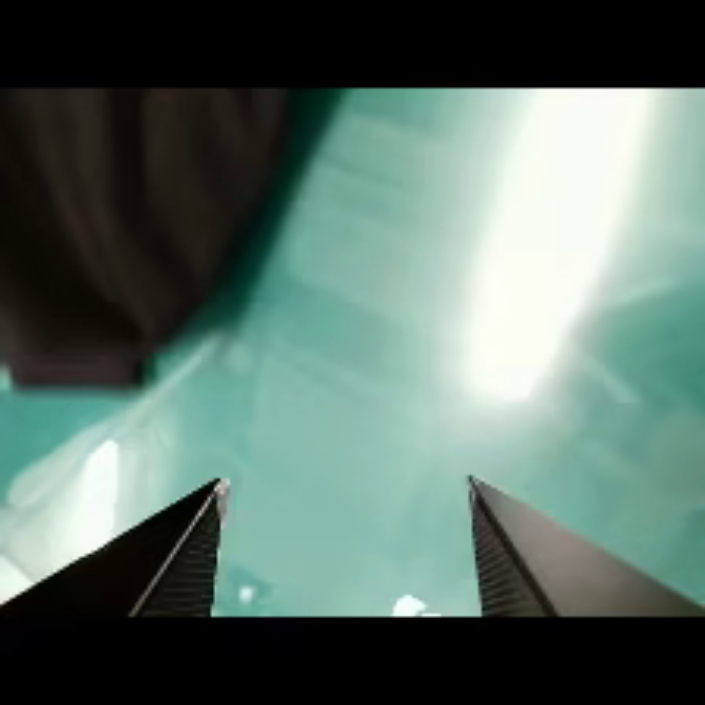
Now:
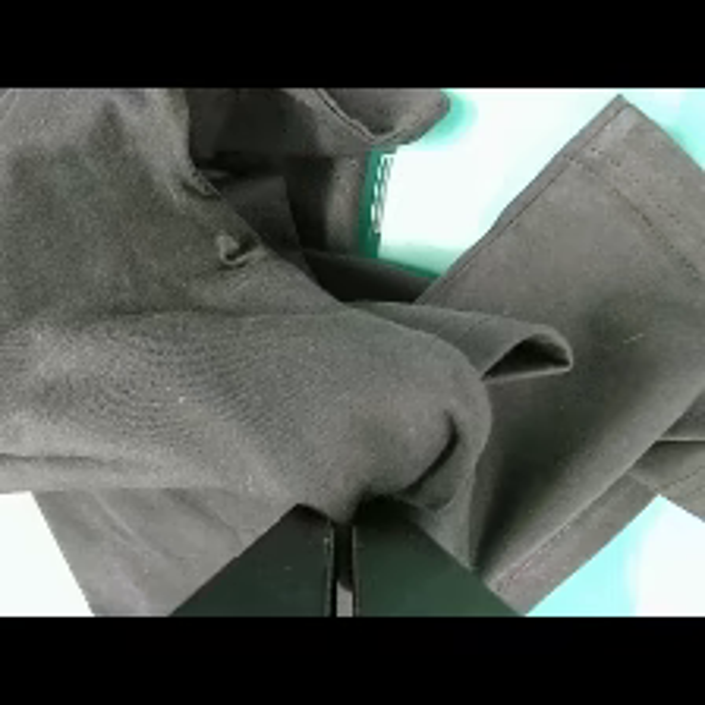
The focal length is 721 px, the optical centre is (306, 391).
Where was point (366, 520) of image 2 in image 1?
on the gripper
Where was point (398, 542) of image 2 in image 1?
on the gripper
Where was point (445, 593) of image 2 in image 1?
on the gripper
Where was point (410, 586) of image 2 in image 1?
on the gripper
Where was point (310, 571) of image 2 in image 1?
on the gripper
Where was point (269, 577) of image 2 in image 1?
on the gripper
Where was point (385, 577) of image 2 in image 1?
on the gripper
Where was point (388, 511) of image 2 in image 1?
on the gripper
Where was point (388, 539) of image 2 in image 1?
on the gripper
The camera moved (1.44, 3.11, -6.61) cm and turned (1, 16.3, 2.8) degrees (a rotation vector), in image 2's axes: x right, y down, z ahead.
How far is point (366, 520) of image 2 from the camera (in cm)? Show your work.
In image 1: it moves with the camera, so can't triangulate
Estimated depth ≈ 13.8 cm
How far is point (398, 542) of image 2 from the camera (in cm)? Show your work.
In image 1: it moves with the camera, so can't triangulate
Estimated depth ≈ 12.7 cm
